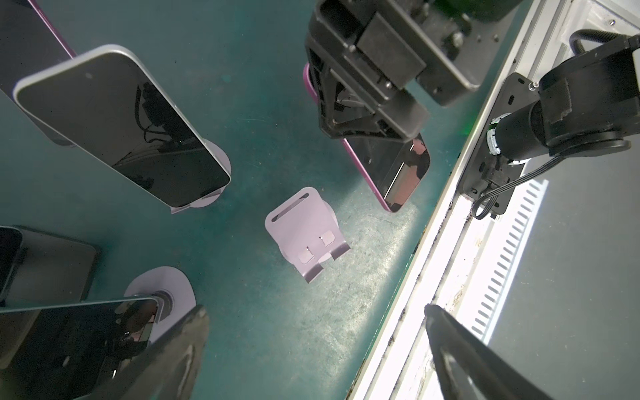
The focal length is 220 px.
(1) In this picture, how far from the camera is the spot at x=358, y=22 (millimeters)? Format: JSON
Solution: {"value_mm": 87}
(2) In this picture, how far from the camera is the metal rail at x=450, y=242 (millimeters)? Format: JSON
Solution: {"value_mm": 308}
(3) In this picture, how far from the camera is the lilac phone stand at x=304, y=232 (millimeters)? Format: JSON
Solution: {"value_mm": 216}
